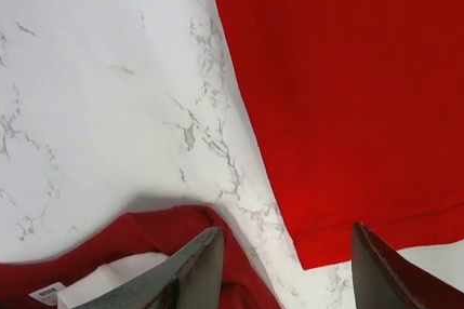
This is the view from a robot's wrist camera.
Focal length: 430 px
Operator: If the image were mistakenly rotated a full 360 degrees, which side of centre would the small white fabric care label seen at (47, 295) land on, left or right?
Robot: left
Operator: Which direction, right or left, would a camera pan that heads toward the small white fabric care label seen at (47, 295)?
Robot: left
